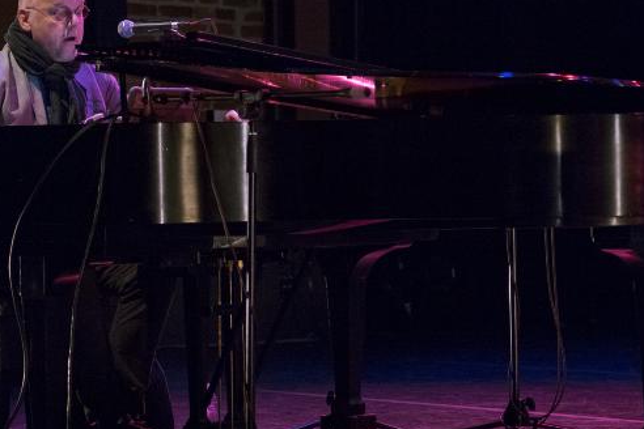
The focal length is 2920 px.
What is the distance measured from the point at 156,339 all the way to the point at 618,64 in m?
7.64

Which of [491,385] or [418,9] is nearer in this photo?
[491,385]

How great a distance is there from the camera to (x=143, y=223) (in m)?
6.54

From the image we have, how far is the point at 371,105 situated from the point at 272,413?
2984mm

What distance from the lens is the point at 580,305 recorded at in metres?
15.9

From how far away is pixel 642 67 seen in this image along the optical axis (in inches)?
603

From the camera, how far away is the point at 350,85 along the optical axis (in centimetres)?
744

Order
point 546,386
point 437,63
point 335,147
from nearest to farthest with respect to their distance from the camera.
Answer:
1. point 335,147
2. point 546,386
3. point 437,63

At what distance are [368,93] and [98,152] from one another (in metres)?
1.09

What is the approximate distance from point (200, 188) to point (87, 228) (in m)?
0.32

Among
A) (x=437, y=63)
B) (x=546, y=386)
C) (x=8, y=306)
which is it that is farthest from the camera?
(x=437, y=63)

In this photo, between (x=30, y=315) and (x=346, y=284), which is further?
(x=346, y=284)

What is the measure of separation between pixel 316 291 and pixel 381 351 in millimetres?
1411

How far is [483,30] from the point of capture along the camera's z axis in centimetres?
1585

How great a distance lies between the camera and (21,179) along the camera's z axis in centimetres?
679

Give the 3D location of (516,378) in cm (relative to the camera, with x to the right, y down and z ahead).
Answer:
(57, 48, 858)

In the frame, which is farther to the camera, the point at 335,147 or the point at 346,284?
the point at 346,284

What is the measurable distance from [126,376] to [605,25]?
7.88 meters

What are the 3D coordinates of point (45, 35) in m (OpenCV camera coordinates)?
(-0.79, -0.51, 8.38)

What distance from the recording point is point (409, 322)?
641 inches

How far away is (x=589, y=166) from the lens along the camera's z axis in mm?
6813

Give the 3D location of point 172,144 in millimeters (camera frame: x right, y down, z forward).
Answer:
(-334, -156, 6509)

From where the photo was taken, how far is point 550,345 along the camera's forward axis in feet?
47.8
